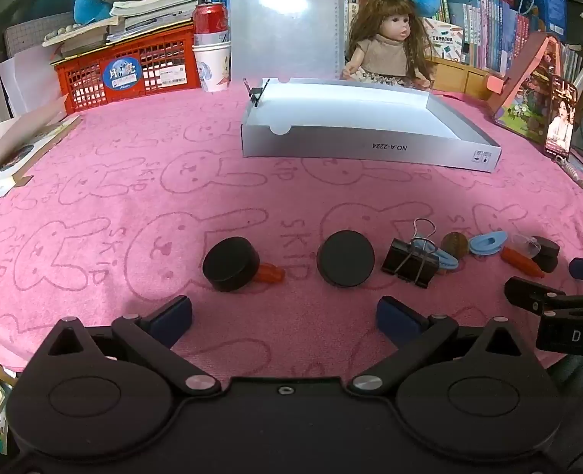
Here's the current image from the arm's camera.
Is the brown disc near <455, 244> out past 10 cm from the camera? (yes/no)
Yes
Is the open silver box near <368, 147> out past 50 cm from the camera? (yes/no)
No
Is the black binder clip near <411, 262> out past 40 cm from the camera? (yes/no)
No
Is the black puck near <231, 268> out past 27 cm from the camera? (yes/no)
No
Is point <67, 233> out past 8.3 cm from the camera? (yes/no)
Yes
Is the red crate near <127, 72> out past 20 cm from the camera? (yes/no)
Yes
